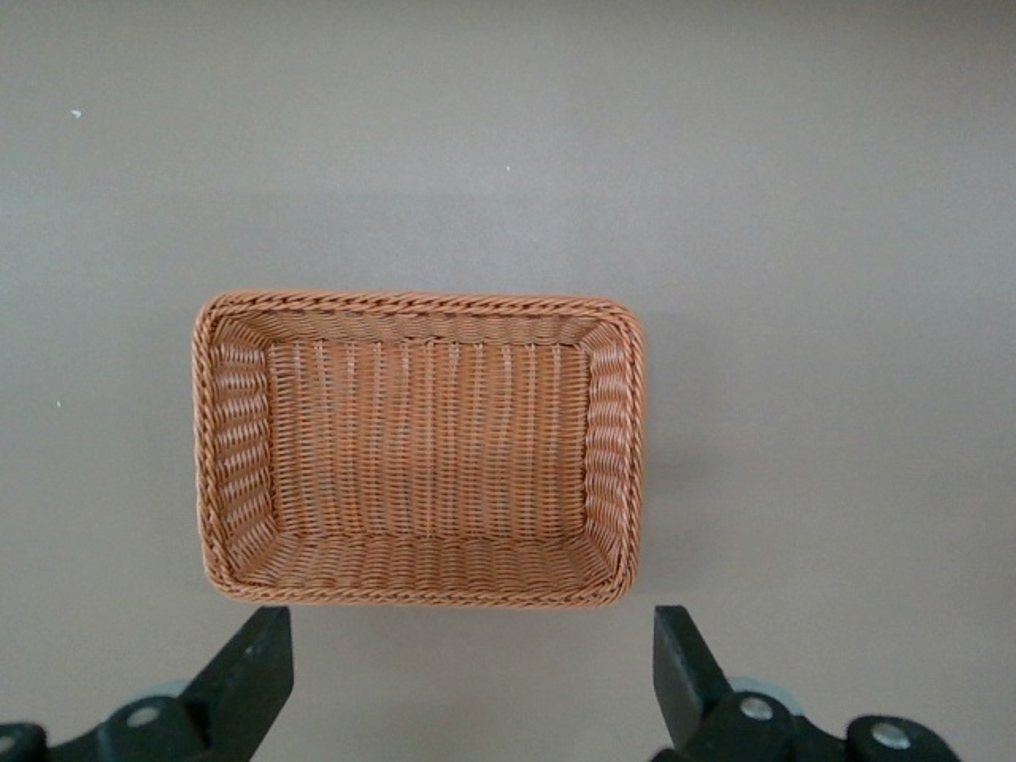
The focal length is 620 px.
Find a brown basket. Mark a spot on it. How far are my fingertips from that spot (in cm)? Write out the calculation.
Where the fingertips would meet: at (474, 620), depth ≈ 16.4 cm
Brown basket: at (407, 448), depth ≈ 52.7 cm
Forward = object depth - fingertip depth = 52.7 - 16.4 = 36.3 cm
Right of the fingertips ≈ -8.0 cm
Down from the fingertips ≈ -1.1 cm
Straight-line distance = sqrt(forward^2 + right^2 + down^2) = sqrt(36.3^2 + (-8.0)^2 + (-1.1)^2) = 37.2 cm
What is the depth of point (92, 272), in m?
0.51
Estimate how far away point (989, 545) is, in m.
0.55
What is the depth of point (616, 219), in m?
0.52
